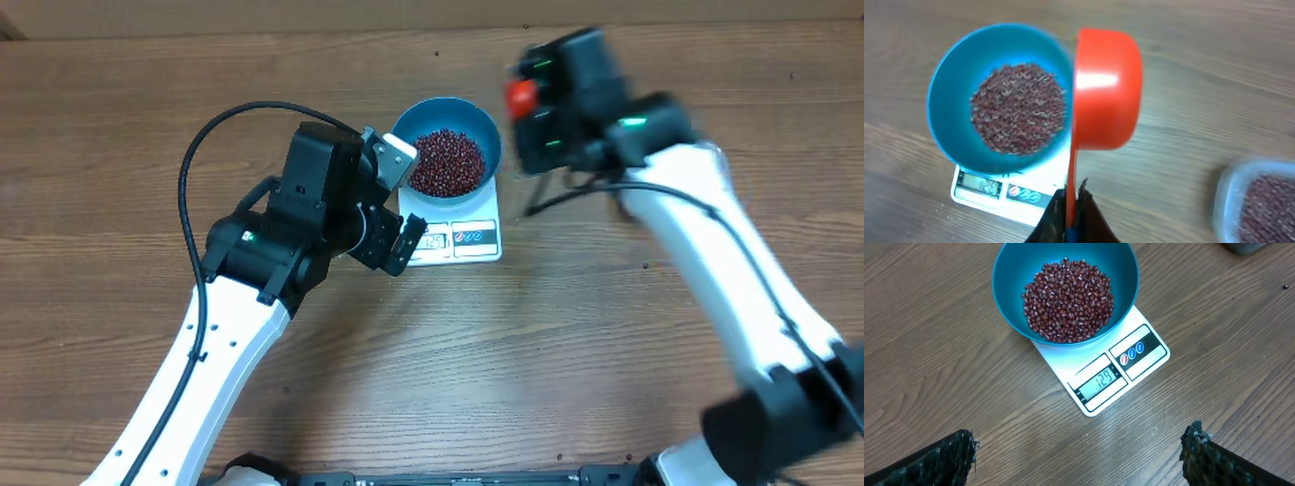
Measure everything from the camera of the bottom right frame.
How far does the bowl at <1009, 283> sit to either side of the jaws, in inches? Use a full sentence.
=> For the fingers to line up with the bowl at <1009, 283>, the hand should shift 3.5 inches left.
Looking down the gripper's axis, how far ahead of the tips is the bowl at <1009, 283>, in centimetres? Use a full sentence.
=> In the pointing direction, the distance still to close between the jaws and the bowl at <1009, 283> is 22.2 centimetres.
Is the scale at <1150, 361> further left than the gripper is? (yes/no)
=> no
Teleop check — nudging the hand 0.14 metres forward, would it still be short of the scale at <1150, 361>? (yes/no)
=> yes
